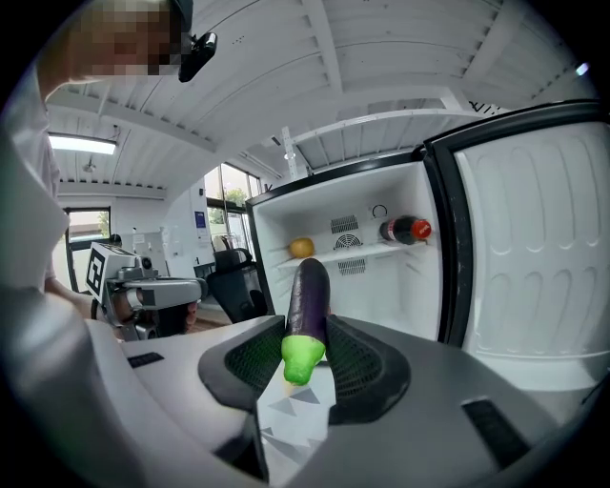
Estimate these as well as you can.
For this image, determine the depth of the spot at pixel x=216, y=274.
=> 89.1 cm
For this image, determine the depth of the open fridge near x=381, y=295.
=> 44.5 cm
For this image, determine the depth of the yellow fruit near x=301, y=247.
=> 40.7 cm
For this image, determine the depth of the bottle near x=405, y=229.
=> 24.0 cm
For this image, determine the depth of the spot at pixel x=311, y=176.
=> 27.8 cm
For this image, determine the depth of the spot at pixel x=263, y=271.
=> 33.5 cm
